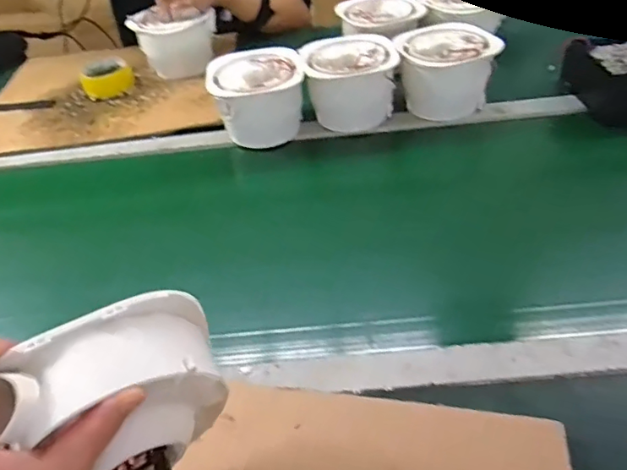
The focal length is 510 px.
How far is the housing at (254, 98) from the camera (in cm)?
77.5
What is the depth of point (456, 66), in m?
0.733
